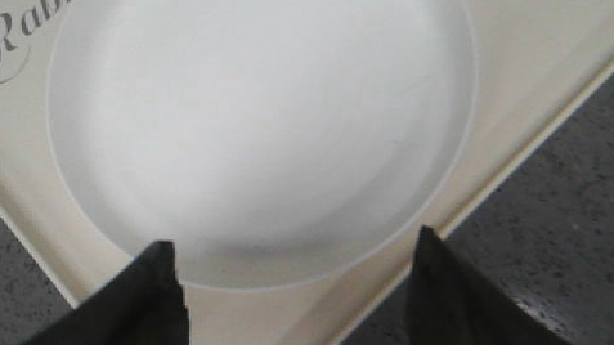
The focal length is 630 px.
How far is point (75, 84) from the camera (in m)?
0.288
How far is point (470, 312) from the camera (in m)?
0.093
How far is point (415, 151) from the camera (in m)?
0.266
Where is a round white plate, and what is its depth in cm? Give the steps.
Pixel: (263, 71)
Endpoints: (49, 110), (474, 60)
Size in pixels = sqrt((474 - 49)^2 + (110 - 60)^2) = 428 px
True size ≈ 18.5 cm
Depth = focal length * true size / size in pixels = 630 * 18.5 / 428 = 27.2 cm
